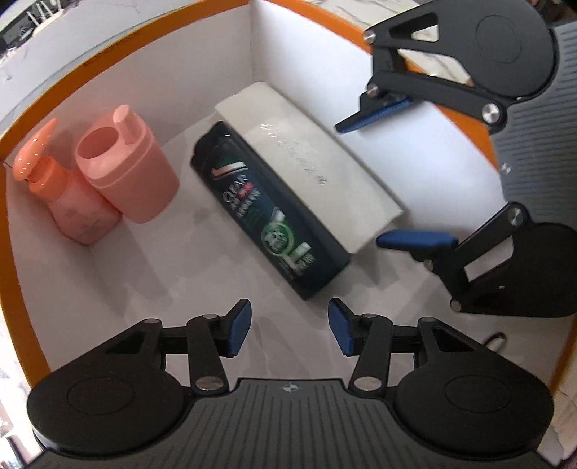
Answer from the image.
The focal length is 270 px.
Question: how wide the dark shampoo bottle at (x=263, y=206) is?
[A] 0.9 inches
[B] 1.7 inches
[C] 0.4 inches
Answer: [B]

Question: Looking at this photo, what's the depth of the pink bottle at (x=119, y=155)?
[A] 5.2 inches
[B] 2.5 inches
[C] 0.6 inches
[D] 1.2 inches
Answer: [A]

Question: Along the viewing direction, how far away is the dark shampoo bottle at (x=263, y=206)?
[A] 6.7 inches
[B] 3.1 inches
Answer: [A]

